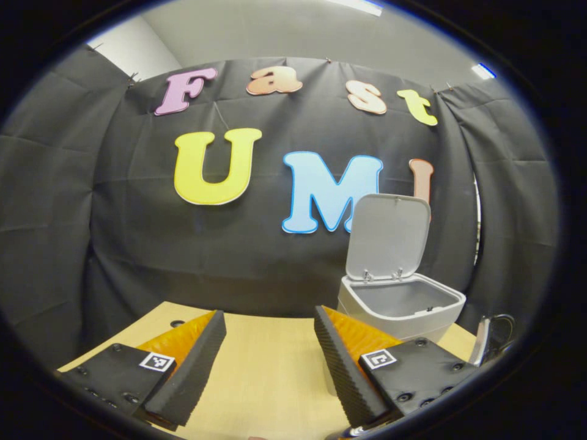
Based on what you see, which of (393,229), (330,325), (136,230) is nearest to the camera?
(330,325)

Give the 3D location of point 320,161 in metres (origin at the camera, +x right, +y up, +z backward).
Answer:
(0.108, 0.259, -0.726)

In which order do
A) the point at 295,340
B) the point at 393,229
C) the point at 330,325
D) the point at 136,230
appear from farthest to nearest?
the point at 136,230
the point at 295,340
the point at 393,229
the point at 330,325

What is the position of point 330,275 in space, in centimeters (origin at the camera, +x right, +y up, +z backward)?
(14.9, -24.6, -72.8)

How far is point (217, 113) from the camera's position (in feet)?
2.300

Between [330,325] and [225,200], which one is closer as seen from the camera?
[330,325]

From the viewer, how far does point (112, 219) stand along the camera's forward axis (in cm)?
62.9

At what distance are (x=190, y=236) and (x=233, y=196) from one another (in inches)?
9.67

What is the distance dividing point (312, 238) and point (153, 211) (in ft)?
2.153

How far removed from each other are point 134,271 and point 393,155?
134.0cm

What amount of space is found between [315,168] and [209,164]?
0.419 m

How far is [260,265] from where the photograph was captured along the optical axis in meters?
0.705

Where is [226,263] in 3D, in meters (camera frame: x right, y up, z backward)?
(-0.251, -0.187, -0.693)

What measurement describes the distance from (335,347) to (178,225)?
0.753 meters

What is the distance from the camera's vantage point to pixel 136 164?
0.639 m

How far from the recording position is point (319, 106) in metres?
0.746

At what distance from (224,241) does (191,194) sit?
246 mm

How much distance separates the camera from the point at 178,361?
0.059 metres

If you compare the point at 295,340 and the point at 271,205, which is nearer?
the point at 295,340

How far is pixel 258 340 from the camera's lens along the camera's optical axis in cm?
51.7

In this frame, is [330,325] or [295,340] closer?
[330,325]

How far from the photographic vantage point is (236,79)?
0.721 meters

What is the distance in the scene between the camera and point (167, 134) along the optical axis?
661mm
